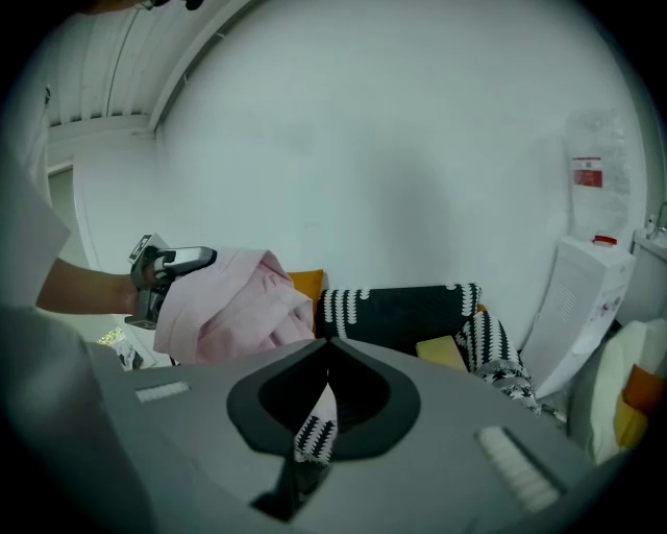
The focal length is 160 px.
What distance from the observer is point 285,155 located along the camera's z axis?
68.8cm

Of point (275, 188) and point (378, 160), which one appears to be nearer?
point (378, 160)

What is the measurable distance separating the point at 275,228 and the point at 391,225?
2.086 feet

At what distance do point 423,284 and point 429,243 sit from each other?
19.6cm

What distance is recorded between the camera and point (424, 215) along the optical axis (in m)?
0.570

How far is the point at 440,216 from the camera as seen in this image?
54.5cm

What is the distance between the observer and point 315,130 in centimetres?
58.8

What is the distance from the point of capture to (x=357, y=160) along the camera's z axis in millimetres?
584

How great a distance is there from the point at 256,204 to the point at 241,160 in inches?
12.28

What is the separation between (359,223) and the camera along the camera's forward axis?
0.693 m

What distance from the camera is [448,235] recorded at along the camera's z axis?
21.90 inches

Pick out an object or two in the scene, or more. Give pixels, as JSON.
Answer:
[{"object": "raised cloth", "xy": [235, 308]}]

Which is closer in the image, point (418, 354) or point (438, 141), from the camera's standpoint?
point (438, 141)

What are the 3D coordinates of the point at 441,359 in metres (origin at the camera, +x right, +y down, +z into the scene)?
(0.438, 0.373, 0.490)

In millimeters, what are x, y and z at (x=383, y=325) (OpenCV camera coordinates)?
(262, 304, 730)

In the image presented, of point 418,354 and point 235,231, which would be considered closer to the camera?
point 418,354

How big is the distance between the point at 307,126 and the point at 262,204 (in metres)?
0.496

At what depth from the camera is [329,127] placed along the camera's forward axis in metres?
0.561
